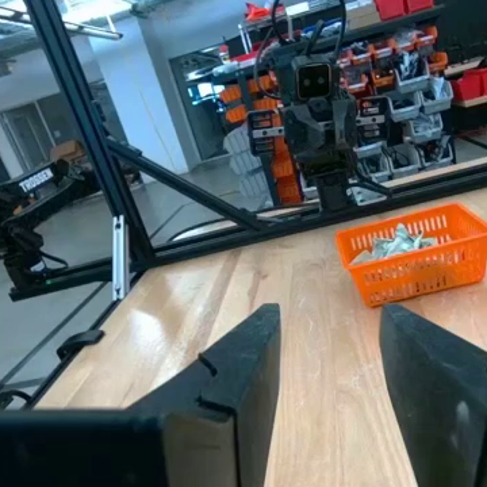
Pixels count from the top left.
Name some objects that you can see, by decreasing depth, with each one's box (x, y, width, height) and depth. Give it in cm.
- gray storage bin: [404, 114, 38, 31]; 215.6 cm
- orange storage bin: [429, 51, 19, 22]; 209.1 cm
- gray storage bin: [421, 81, 32, 33]; 207.3 cm

